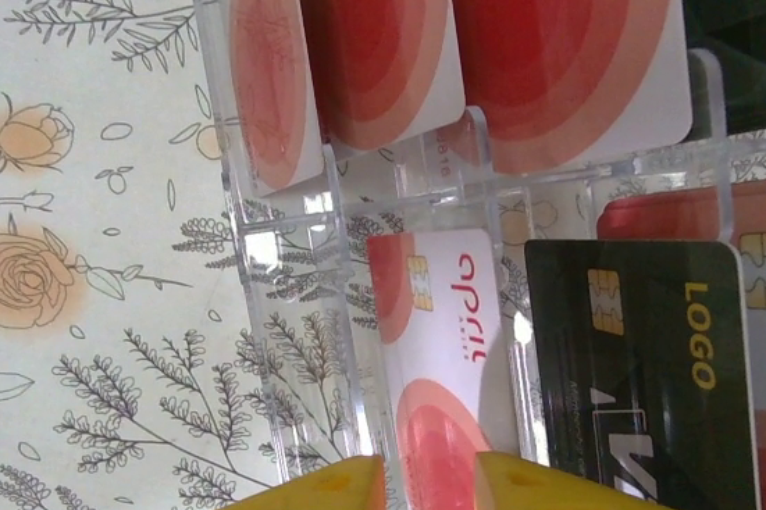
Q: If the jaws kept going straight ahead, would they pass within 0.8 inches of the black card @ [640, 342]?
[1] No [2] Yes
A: [1]
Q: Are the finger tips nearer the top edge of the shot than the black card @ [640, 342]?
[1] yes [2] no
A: [2]
